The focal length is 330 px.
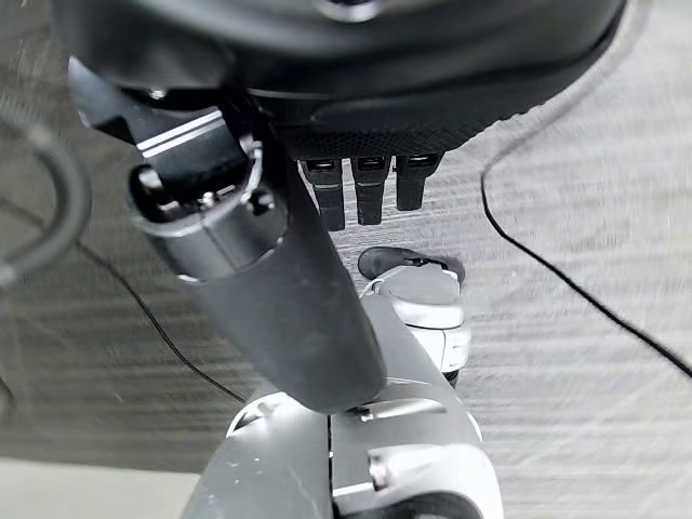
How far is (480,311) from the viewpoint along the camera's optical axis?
2.043ft

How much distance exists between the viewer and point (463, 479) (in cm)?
11.0

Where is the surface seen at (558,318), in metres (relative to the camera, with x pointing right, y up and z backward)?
(0.395, -0.090, -0.601)

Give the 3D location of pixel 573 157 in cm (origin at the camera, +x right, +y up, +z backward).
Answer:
(39.3, 19.1, -56.0)

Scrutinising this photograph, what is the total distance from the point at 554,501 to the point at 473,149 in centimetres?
70.1

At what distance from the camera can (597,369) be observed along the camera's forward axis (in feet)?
1.973

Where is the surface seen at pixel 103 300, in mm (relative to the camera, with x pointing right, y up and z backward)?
(-565, -73, -775)

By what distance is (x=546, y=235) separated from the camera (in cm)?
58.4

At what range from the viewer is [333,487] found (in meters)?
0.103

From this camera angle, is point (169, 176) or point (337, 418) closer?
point (169, 176)

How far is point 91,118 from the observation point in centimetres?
5.2

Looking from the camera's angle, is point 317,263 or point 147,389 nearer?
point 317,263

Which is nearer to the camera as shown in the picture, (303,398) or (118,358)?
(303,398)

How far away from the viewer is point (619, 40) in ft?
1.731

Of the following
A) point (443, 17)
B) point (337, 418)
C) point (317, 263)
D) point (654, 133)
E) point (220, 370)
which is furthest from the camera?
point (220, 370)

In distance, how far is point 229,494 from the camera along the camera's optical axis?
106 millimetres

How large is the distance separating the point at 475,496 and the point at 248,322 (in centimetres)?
10.0

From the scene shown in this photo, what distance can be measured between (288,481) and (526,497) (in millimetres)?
772

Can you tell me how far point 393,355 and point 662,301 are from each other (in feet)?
2.155

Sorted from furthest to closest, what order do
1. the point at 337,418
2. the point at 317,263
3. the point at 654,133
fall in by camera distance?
1. the point at 654,133
2. the point at 337,418
3. the point at 317,263

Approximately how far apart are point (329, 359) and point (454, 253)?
22.56 inches

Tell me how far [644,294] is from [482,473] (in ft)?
2.162

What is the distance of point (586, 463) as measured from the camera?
625 millimetres
